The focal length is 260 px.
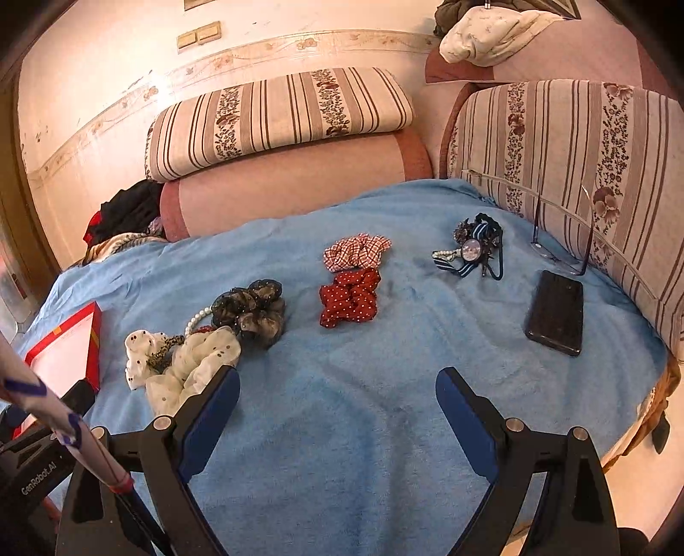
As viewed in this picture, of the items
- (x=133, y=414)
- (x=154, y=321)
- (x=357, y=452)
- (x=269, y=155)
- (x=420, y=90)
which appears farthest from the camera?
(x=420, y=90)

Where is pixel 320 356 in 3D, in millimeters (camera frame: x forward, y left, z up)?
(271, 18, -65)

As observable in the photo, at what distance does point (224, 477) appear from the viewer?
16.7 cm

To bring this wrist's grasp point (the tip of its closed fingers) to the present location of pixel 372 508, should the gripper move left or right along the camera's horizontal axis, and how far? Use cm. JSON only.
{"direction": "right", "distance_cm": 2.4}

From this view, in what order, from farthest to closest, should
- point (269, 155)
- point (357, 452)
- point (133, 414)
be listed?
1. point (269, 155)
2. point (133, 414)
3. point (357, 452)

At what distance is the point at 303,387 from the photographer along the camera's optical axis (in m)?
0.242

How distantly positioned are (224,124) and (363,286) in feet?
1.902

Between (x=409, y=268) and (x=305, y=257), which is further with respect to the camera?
(x=305, y=257)

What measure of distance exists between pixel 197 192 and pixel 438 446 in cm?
74.6

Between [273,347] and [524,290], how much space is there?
0.338m

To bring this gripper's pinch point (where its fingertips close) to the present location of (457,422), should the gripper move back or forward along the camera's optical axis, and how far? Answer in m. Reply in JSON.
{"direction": "back", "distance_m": 0.044}

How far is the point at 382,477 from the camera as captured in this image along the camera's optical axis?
0.155 meters

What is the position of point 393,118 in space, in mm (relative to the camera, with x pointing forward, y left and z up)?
(555, -144, 455)

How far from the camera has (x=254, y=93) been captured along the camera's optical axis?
55.8 centimetres

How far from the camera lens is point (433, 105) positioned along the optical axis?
62.0 cm

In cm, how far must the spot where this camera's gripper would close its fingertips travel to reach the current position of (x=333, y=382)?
11.7

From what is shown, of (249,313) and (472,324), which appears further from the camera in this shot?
(249,313)

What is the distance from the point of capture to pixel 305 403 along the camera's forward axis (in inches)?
8.91

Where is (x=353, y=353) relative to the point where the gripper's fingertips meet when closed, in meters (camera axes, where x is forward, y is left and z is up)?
(0.139, -0.015, -0.024)

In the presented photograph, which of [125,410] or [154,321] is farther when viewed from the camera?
[154,321]

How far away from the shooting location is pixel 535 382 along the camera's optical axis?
189 mm

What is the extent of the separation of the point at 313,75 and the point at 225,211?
49.0 cm

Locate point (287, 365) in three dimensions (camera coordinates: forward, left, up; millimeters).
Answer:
(267, 53, -75)

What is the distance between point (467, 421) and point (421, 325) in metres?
0.210

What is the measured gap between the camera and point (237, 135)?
20.63 inches

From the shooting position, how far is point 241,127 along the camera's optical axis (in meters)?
0.526

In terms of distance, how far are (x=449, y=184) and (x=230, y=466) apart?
717mm
